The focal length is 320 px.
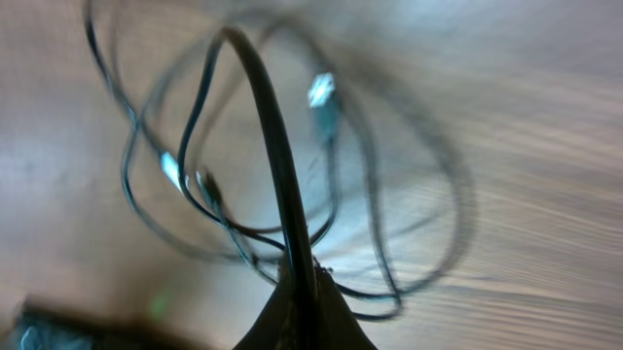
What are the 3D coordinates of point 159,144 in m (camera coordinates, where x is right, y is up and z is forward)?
(-0.132, 0.027, 0.271)

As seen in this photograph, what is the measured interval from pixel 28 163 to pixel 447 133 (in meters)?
0.380

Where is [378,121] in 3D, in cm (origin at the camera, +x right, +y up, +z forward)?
(4.8, 4.0, 23.2)

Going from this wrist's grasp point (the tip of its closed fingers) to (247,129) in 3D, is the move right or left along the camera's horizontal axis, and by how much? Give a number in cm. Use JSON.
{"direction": "left", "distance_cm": 5.1}

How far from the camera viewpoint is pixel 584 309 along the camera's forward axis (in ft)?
0.883

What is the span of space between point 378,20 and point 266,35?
0.252 ft

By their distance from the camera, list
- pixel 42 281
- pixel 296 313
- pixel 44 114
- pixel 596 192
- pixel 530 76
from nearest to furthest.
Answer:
1. pixel 296 313
2. pixel 530 76
3. pixel 596 192
4. pixel 44 114
5. pixel 42 281

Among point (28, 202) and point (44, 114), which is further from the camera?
point (28, 202)

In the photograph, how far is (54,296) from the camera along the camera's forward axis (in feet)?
1.251

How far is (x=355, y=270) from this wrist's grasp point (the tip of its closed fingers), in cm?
20.8

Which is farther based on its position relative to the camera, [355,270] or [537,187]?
[355,270]

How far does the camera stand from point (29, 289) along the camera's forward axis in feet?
1.256

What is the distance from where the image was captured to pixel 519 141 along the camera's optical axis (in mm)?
222

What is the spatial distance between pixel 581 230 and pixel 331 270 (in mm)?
203

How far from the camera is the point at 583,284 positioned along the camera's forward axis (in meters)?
0.260

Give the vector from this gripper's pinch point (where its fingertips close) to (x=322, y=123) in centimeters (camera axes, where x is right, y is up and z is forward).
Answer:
(0.9, 7.3, 14.5)

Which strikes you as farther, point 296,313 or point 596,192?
point 596,192

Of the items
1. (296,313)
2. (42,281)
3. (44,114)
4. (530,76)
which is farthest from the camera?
(42,281)

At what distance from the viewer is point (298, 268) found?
0.081m

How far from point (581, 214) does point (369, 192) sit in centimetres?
15.9

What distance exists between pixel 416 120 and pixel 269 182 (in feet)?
0.417

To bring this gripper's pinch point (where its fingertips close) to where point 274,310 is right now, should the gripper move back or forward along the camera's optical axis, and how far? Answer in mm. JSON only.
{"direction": "back", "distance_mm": 27}

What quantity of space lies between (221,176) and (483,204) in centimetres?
21.5

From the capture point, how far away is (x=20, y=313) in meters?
0.407

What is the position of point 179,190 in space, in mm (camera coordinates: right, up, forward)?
(-120, -13, 286)

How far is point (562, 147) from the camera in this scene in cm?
21.9

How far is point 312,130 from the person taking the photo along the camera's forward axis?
0.244 metres
